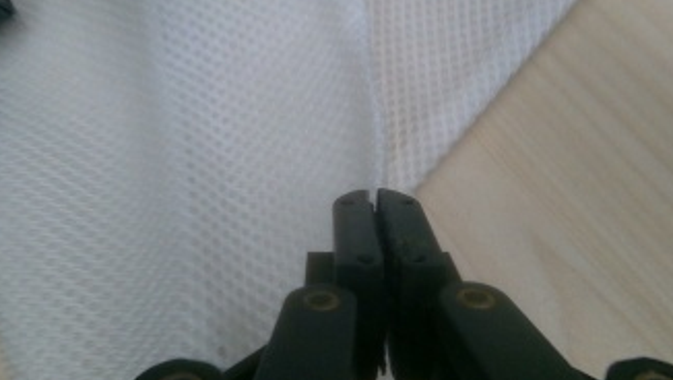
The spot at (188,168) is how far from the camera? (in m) The estimated depth of the spot at (188,168) from the camera is 0.161 metres.
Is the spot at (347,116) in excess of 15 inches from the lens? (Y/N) N
